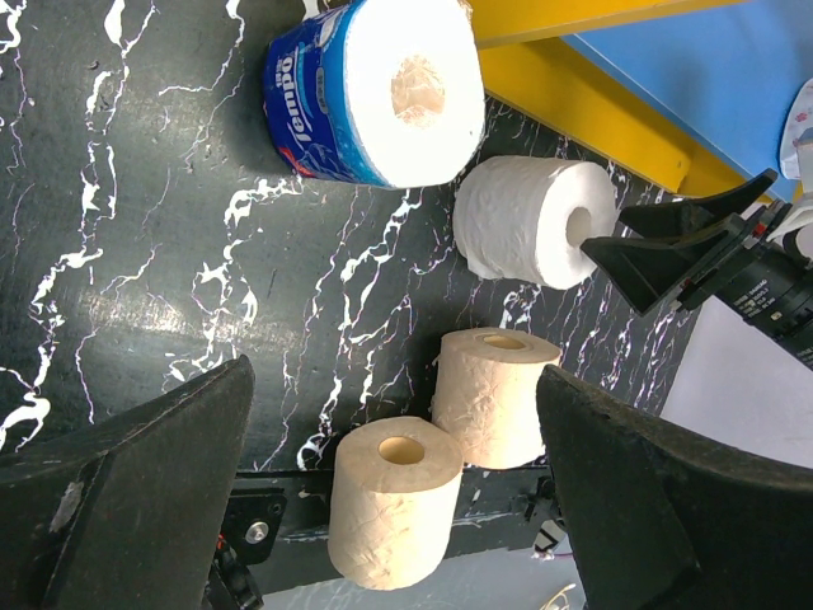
(1) right or left: where does the printed white roll located at column 526, row 210 have to go to get to the round tan paper roll located at column 399, row 467?
Solution: left
(2) To get to the round tan paper roll located at column 399, row 467, what vertical direction in the photo does the printed white roll located at column 526, row 210 need to move in?
Solution: down
